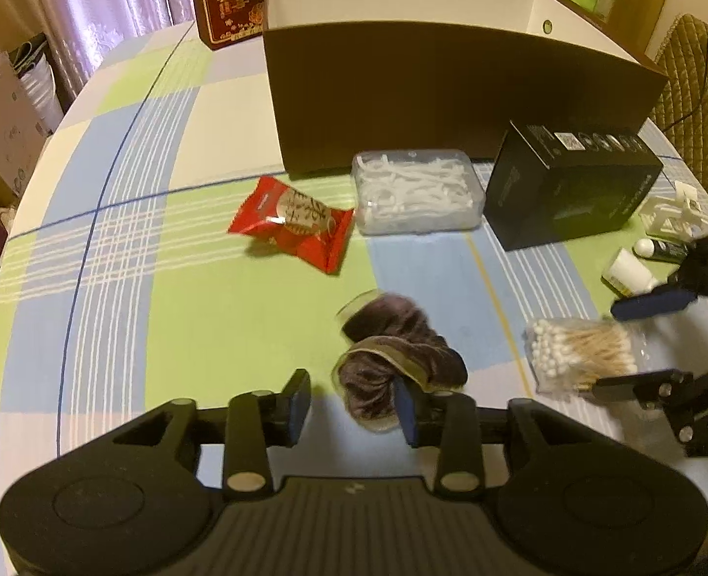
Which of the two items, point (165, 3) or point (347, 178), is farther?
point (165, 3)

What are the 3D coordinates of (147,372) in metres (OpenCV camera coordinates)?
(-0.123, 0.050, 0.188)

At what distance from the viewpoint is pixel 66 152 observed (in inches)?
11.56

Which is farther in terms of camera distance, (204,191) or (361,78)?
(204,191)

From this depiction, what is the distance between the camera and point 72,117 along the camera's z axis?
329mm

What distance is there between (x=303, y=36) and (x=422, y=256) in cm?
15.4

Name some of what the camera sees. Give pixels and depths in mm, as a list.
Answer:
- open brown box (454, 88): 209 mm
- red box (229, 5): 336 mm
- brown velvet scrunchie (396, 352): 140 mm
- red snack packet (293, 220): 210 mm
- black carton (572, 191): 187 mm

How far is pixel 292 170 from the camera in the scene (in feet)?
0.85

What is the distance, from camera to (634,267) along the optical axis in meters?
0.20

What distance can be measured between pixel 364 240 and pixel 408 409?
0.480ft

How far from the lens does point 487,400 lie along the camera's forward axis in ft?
0.60

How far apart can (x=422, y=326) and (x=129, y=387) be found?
17.1cm

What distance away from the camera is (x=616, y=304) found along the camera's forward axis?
18.2 centimetres

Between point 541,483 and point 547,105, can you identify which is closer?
point 541,483

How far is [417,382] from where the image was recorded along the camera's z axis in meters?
0.13

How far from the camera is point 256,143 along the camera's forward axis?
286mm

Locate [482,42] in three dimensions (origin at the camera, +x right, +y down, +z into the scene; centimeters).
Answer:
(7.9, -15.1, 17.8)

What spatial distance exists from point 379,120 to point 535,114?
0.12 m
